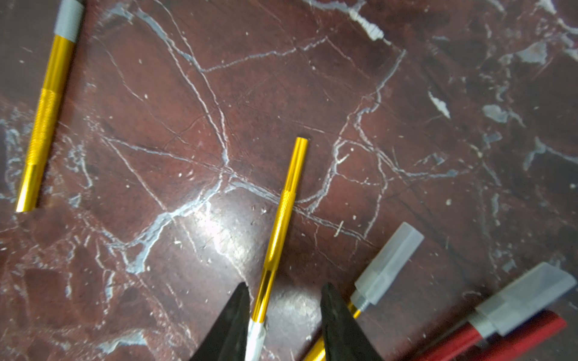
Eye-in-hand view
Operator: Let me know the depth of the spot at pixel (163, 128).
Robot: About 0.114 m from the camera.
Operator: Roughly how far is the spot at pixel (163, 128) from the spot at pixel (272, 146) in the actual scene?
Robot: My estimate is 0.062 m.
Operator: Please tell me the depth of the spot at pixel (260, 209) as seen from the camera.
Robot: Around 0.113 m.
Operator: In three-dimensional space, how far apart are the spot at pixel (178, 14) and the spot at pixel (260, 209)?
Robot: approx 0.109 m
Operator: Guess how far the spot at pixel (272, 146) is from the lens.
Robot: Roughly 0.111 m from the viewpoint.
